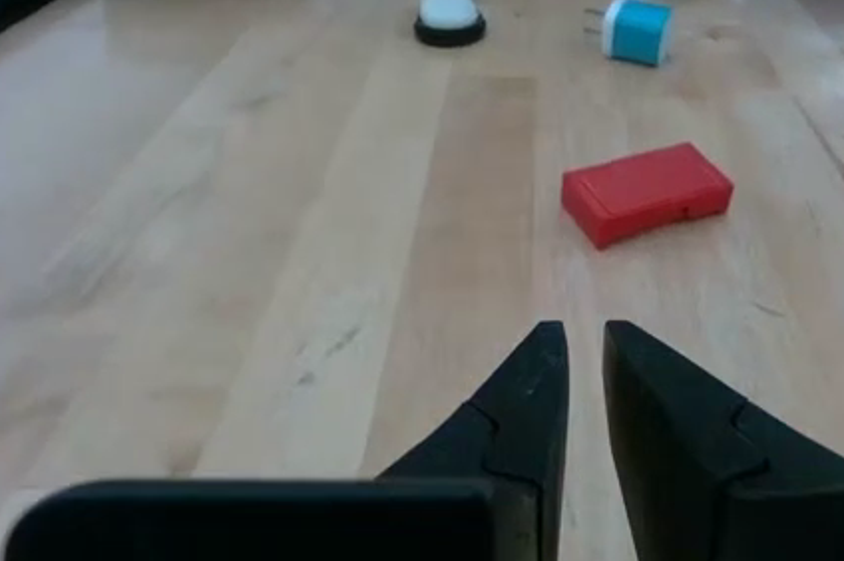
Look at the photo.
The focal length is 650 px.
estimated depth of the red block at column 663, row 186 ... 25.7cm
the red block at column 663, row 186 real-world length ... 6.3cm
